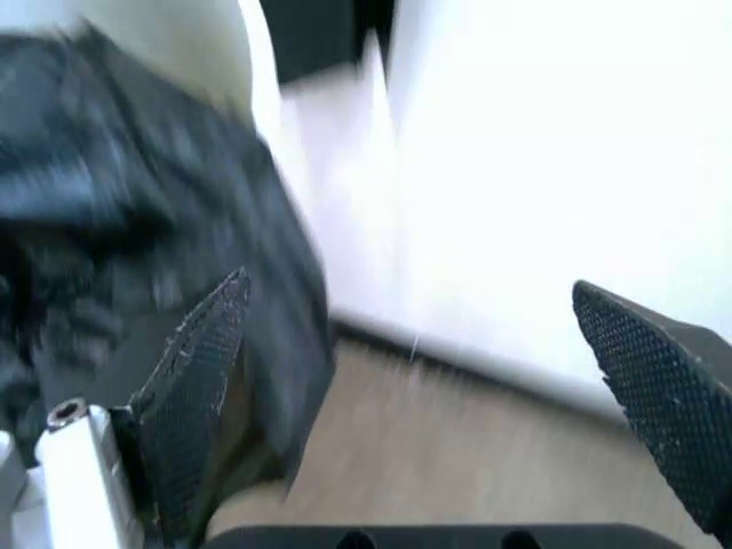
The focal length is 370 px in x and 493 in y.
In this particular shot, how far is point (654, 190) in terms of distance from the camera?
0.414 metres

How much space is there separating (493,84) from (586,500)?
48.7 centimetres

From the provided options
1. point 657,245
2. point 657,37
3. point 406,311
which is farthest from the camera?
point 406,311

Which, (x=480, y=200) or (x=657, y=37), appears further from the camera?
(x=480, y=200)

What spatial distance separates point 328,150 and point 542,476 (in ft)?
1.623

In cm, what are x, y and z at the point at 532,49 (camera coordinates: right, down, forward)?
(17.5, -17.3, 37.1)

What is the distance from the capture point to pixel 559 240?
48.1 cm

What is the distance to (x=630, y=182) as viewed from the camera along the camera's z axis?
16.42 inches

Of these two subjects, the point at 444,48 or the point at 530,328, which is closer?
the point at 444,48

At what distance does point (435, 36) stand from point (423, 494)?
1.511 feet

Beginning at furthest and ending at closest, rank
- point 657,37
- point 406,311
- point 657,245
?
1. point 406,311
2. point 657,245
3. point 657,37

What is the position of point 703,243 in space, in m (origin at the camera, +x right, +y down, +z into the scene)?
(0.409, -0.031, 0.434)

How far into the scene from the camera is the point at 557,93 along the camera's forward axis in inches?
15.22

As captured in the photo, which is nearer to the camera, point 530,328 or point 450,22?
point 450,22

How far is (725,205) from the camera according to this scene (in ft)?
1.326

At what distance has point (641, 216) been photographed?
0.436 meters

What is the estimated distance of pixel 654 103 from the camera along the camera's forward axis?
368mm

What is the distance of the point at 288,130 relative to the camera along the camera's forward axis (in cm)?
49.8

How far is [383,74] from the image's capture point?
427 mm

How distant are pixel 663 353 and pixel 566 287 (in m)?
0.486

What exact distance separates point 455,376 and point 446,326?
0.081 metres

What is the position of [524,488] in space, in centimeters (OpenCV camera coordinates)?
(25.3, 24.2, 56.4)

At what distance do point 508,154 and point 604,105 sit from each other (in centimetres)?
10.0
